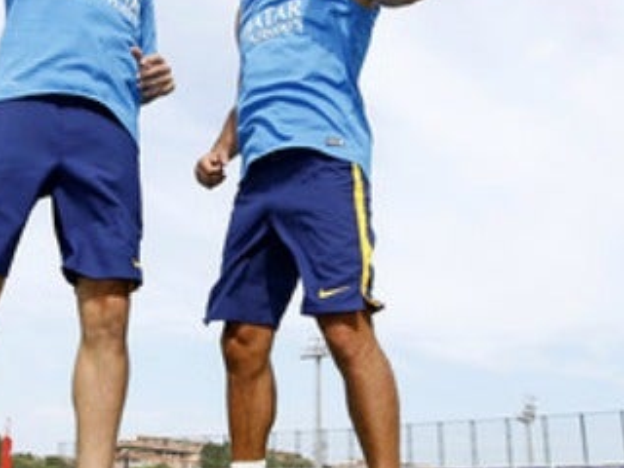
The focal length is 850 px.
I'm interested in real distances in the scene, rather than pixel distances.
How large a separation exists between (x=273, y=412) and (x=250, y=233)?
2.04 ft

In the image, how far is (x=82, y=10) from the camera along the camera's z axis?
2644mm

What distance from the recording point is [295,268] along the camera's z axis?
119 inches

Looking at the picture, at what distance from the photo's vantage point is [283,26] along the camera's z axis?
3.08 metres

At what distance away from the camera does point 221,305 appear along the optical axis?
2.92 metres

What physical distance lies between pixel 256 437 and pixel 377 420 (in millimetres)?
484

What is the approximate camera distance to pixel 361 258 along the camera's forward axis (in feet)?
8.96

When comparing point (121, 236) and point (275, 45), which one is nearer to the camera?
point (121, 236)

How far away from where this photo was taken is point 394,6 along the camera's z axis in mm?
2981

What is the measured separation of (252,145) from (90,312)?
85 cm

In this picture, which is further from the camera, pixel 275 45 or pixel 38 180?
pixel 275 45

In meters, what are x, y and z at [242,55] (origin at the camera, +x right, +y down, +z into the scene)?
(-0.27, -0.69, 3.24)

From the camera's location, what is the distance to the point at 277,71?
3.01 meters

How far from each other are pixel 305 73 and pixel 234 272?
2.42 feet

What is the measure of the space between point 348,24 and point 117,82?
2.95ft

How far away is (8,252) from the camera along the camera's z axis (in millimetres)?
2309

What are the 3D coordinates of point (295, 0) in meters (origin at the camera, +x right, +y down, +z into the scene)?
(-0.06, -0.85, 3.08)

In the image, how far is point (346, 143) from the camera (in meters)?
2.89

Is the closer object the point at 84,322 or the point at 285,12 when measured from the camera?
the point at 84,322

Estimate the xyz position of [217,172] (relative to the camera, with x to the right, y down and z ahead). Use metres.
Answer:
(-0.37, -0.24, 3.31)

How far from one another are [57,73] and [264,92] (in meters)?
0.79
